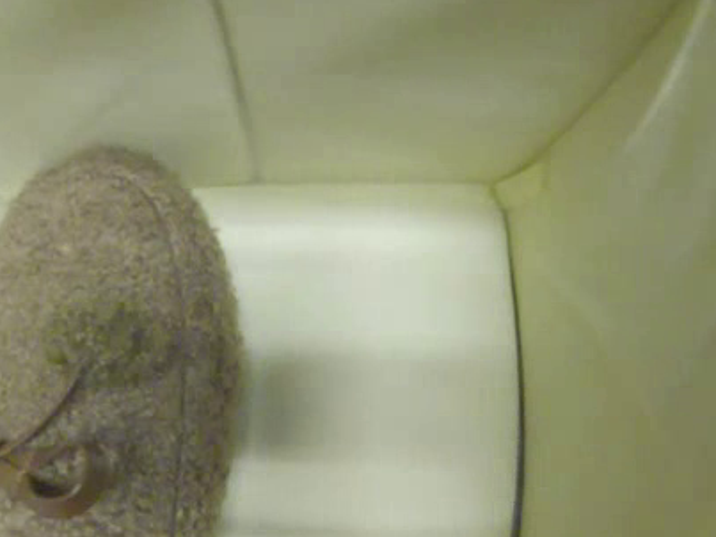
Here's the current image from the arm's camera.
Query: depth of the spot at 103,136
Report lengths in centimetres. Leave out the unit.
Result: 15.3
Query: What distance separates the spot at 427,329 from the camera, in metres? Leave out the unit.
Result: 0.190
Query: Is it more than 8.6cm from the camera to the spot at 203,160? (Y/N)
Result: Y
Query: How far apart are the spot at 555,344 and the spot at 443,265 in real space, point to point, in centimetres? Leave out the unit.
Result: 5.1
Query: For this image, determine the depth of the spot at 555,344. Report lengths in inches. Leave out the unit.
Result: 6.7
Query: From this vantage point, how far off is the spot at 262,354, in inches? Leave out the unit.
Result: 7.1
